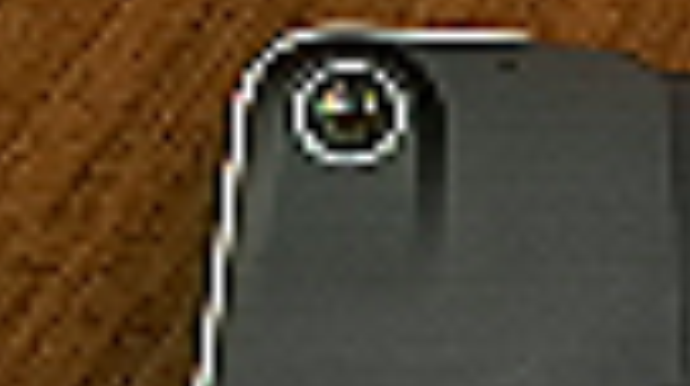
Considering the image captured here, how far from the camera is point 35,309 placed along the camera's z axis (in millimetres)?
708

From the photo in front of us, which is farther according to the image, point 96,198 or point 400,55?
point 96,198

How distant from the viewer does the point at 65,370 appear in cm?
70.0

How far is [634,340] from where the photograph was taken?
0.42 metres

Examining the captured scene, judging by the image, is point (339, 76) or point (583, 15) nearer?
point (339, 76)

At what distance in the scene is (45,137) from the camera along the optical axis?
73.3cm

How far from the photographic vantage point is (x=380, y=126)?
17.68 inches

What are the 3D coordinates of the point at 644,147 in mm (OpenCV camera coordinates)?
(152, -22, 453)

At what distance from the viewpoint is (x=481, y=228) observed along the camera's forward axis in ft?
1.45

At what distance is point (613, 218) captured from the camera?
0.44 m

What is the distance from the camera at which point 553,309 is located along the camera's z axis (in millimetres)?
429

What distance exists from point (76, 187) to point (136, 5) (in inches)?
5.85

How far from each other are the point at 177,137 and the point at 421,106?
321 millimetres

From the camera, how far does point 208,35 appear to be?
2.470 ft

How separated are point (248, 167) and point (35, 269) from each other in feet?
1.05

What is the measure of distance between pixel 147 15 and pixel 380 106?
360 millimetres

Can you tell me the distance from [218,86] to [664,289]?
1.382ft

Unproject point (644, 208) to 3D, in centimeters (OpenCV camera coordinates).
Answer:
(14.8, 0.9, 44.3)

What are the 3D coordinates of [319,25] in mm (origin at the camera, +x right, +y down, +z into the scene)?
(-19, -136, 756)

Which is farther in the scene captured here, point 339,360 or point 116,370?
point 116,370

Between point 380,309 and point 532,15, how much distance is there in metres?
0.42
